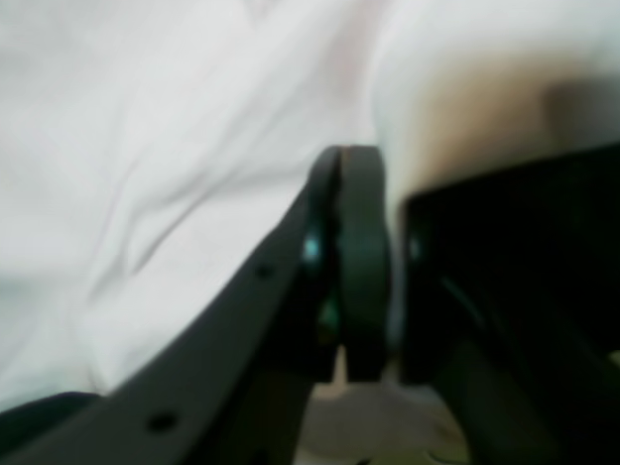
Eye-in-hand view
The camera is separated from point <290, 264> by 0.09 m.
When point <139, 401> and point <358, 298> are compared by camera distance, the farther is point <358, 298>.
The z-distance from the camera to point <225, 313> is 0.08 m.
